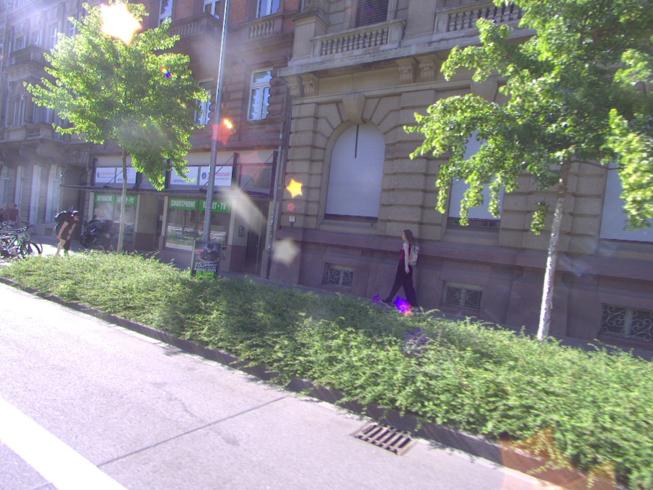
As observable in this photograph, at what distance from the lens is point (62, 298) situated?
743 centimetres

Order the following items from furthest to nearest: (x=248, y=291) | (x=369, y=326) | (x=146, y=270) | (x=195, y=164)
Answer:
1. (x=195, y=164)
2. (x=146, y=270)
3. (x=248, y=291)
4. (x=369, y=326)

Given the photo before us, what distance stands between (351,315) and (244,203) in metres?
9.78

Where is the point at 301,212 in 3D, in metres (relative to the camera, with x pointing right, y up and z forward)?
(-0.77, 0.98, 12.54)

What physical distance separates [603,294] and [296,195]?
27.6ft

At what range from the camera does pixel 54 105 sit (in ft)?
30.6

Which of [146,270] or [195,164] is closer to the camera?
[146,270]

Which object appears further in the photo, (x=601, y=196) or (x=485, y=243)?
(x=485, y=243)

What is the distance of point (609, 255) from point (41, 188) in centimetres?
2625

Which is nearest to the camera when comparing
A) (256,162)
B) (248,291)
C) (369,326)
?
(369,326)

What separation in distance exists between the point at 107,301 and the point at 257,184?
9098 mm

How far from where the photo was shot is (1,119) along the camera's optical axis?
85.9ft

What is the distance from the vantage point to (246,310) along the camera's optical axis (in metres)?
6.11

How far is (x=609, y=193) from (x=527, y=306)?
291 centimetres

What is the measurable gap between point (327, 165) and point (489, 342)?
8.37 m

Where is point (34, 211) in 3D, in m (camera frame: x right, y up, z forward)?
(-16.97, 1.87, 23.70)

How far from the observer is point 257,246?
14.7m

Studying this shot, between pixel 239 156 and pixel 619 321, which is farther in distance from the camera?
pixel 239 156

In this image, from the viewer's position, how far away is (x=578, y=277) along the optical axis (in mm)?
8662

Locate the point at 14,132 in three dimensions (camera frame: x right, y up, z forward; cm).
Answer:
(-1696, 587, 2228)

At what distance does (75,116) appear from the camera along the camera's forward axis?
943 cm

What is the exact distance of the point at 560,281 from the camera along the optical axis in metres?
8.73

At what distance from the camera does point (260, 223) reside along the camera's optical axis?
14599 mm
